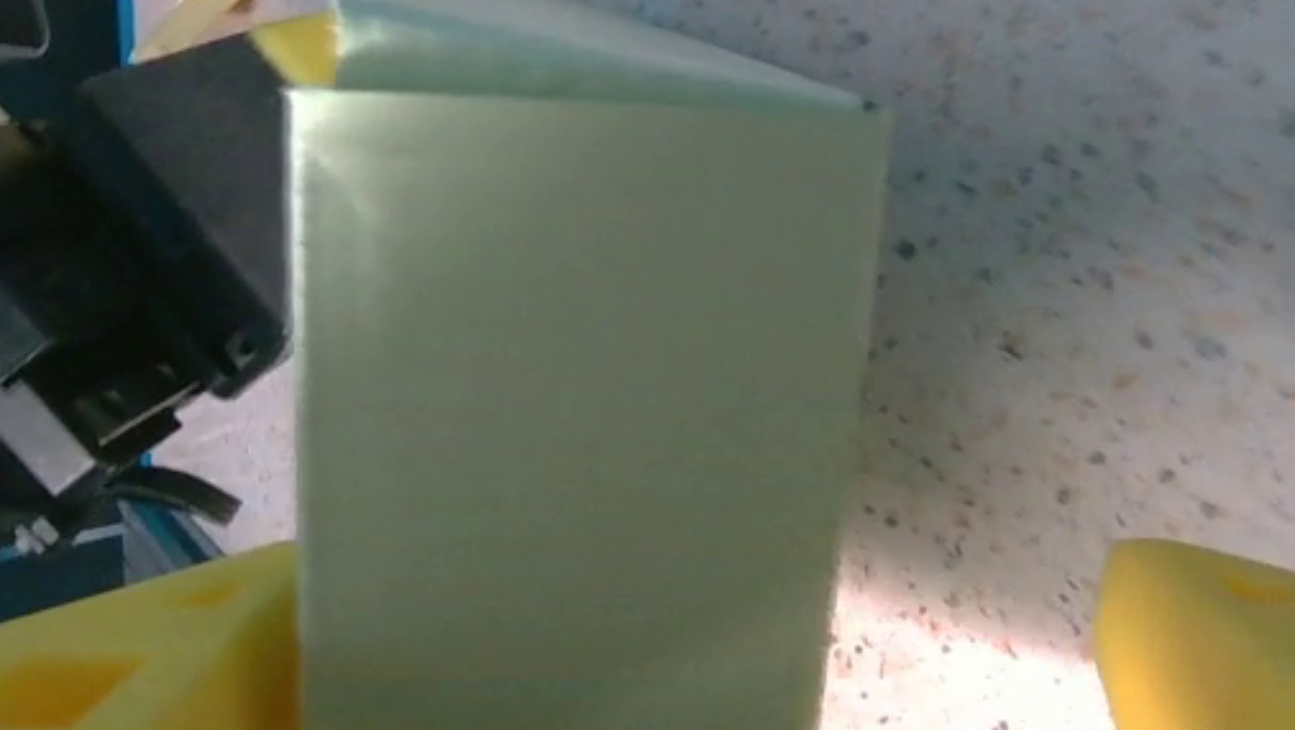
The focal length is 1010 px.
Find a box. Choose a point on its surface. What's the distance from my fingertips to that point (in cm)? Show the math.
Where the fingertips would meet: at (722, 590), depth ≈ 9.3 cm
Box: at (577, 411), depth ≈ 6.7 cm
Ahead = object depth - fingertip depth = 6.7 - 9.3 = -2.6 cm
Right of the fingertips ≈ -1.0 cm
Down from the fingertips ≈ -2.2 cm
Total distance = √(ahead² + right² + down²) = √((-2.6)² + (-1.0)² + (-2.2)²) = 3.5 cm
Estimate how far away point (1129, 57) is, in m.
0.136
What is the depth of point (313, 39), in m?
0.191
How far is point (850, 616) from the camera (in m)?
0.179
